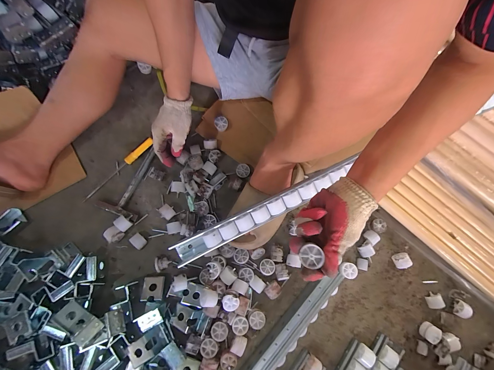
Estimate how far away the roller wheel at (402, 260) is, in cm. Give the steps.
Edges: (397, 253), (406, 269)
Real span across the line of sight ≈ 4.3 cm
Span in pixels = √((406 - 397)² + (269 - 253)²) = 18 px
Focal length ≈ 220 px
Depth = focal length × real span / span in pixels = 220 × 4.3 / 18 = 52.6 cm
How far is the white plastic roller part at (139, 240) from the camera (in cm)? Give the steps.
Edges: (132, 235), (144, 247)
Real span across the line of sight ≈ 3.7 cm
Span in pixels = √((144 - 132)² + (247 - 235)²) = 17 px
Depth = focal length × real span / span in pixels = 220 × 3.7 / 17 = 47.9 cm
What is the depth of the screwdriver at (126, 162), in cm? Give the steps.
Edges: (83, 200), (152, 139)
Real span across the line of sight ≈ 23.0 cm
Span in pixels = √((152 - 83)² + (200 - 139)²) = 92 px
Depth = focal length × real span / span in pixels = 220 × 23.0 / 92 = 55.0 cm
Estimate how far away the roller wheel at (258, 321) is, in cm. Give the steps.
Edges: (257, 310), (257, 330)
Real span across the line of sight ≈ 4.5 cm
Span in pixels = 330 - 310 = 20 px
Depth = focal length × real span / span in pixels = 220 × 4.5 / 20 = 49.5 cm
